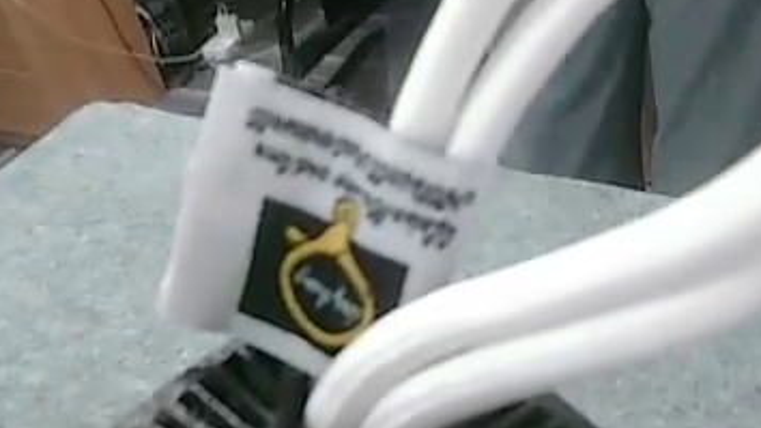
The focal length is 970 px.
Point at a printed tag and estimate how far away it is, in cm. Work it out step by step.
Location: (321, 220)
Endpoints: (267, 351), (357, 114)
Apparent size = sqrt((357 - 267)**2 + (351 - 114)**2) = 254 px
Physical size ~ 2.9 cm
Depth = focal length * physical size / apparent size = 970 * 2.9 / 254 = 11.1 cm
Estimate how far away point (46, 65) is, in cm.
195.2
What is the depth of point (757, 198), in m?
0.082
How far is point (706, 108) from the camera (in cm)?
100.4
